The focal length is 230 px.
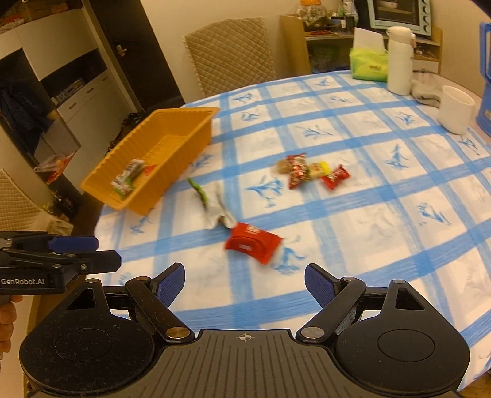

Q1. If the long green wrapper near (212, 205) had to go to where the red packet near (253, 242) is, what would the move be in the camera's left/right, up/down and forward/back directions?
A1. right 5.6 cm, down 4.4 cm, back 5.2 cm

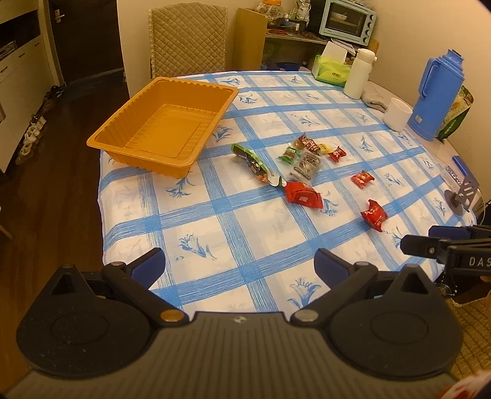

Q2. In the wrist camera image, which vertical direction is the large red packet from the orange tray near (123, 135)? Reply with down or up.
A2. down

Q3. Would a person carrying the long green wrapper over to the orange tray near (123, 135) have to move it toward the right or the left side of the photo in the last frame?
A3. left

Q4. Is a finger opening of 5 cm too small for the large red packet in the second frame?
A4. no

